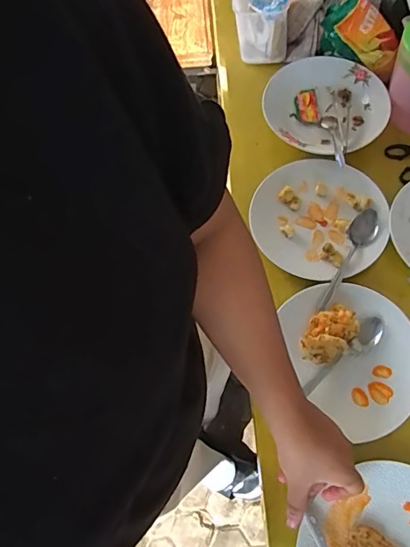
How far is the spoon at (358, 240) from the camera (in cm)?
65.4
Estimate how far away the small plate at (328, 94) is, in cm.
76.5
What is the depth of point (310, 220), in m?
0.68
